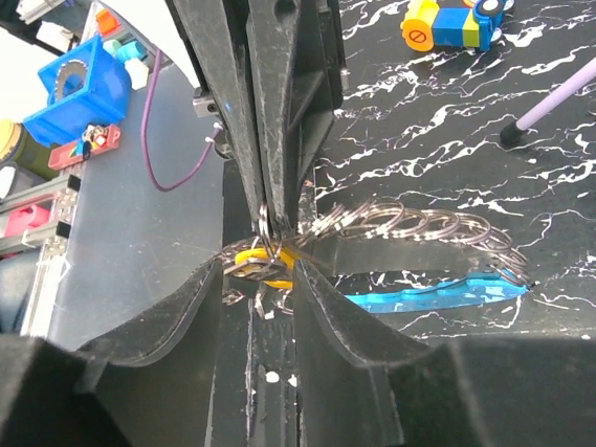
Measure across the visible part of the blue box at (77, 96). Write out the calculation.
Physical size ≈ 24.9 cm
Opposite edges: (25, 126), (125, 69)
Apparent size = √((125 - 25)² + (126 - 69)²) = 115 px
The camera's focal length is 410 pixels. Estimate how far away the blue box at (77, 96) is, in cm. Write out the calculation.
Distance = focal length × physical size / apparent size = 410 × 24.9 / 115 = 88.8 cm
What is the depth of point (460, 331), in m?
0.423
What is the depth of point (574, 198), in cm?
41.6
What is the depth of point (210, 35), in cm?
15.3
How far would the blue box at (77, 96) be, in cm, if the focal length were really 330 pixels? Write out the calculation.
Distance = focal length × physical size / apparent size = 330 × 24.9 / 115 = 71.5 cm
